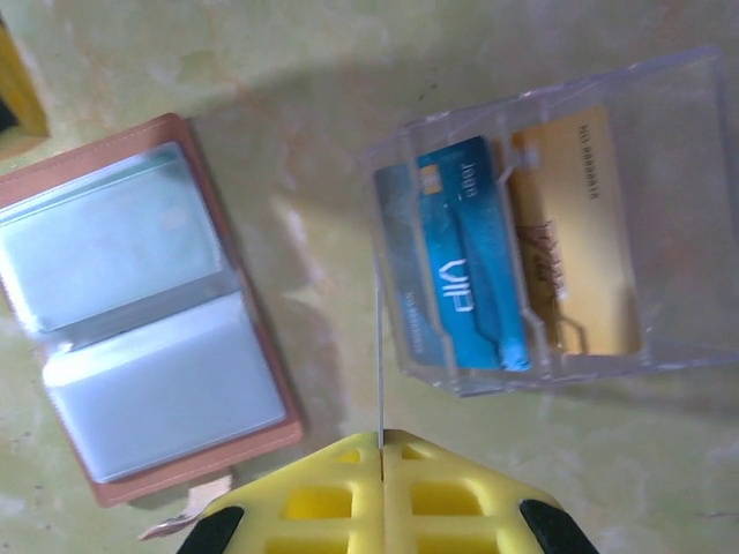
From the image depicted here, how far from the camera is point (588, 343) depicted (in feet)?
0.54

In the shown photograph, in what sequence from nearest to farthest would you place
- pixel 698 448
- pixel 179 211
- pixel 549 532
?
pixel 549 532, pixel 179 211, pixel 698 448

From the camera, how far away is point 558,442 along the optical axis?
217mm

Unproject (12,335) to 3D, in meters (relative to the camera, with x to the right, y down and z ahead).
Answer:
(-0.170, 0.027, 0.210)

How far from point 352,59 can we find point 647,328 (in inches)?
7.31

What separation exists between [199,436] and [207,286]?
7.0 centimetres

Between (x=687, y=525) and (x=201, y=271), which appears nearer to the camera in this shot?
(x=201, y=271)

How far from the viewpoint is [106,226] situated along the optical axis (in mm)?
195

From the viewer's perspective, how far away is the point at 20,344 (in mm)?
211

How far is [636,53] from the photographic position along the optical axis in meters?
0.20

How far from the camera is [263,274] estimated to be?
209 mm

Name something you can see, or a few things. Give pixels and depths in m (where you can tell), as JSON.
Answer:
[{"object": "gold card", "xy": [577, 231], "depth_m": 0.159}, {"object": "blue card", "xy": [462, 271], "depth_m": 0.177}, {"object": "credit card", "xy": [380, 358], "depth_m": 0.212}, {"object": "clear plastic box", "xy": [543, 219]}]

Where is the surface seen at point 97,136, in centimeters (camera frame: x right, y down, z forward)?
(-12.5, -6.4, 20.2)

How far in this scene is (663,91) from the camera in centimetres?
20.3

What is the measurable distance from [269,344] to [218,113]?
0.353 ft

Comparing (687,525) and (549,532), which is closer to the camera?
(549,532)

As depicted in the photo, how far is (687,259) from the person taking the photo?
0.687 feet

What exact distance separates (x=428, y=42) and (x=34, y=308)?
212 mm
